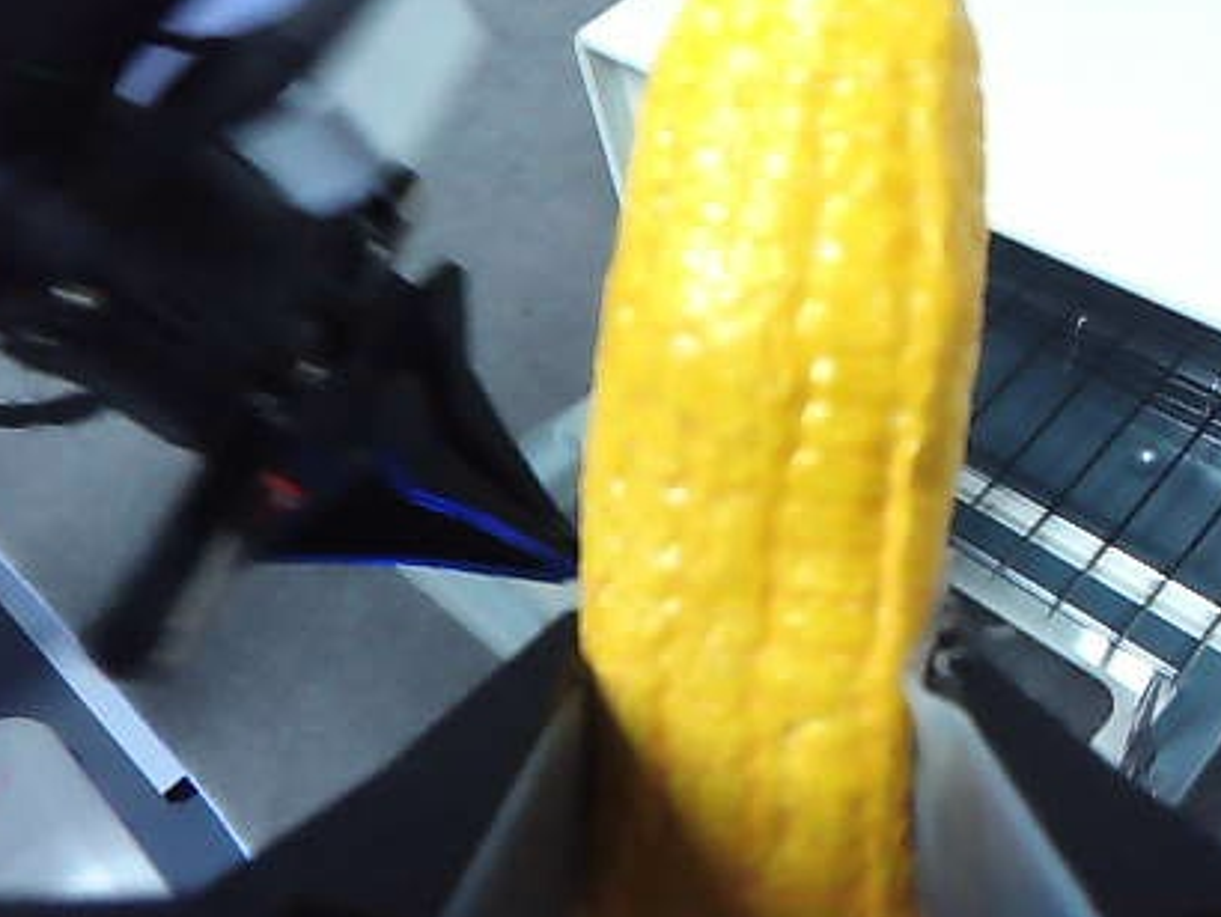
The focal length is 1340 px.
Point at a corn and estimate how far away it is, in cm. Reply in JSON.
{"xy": [793, 296], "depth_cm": 10.7}
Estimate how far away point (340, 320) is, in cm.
30.1
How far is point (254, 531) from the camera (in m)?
0.316
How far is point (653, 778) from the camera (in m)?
0.114
